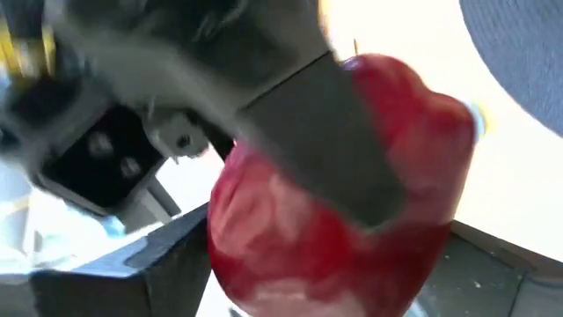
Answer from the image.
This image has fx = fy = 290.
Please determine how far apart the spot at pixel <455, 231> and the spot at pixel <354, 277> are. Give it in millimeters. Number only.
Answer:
32
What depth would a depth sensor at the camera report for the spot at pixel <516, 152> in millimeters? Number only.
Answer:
259
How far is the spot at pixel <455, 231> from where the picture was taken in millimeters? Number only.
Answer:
78
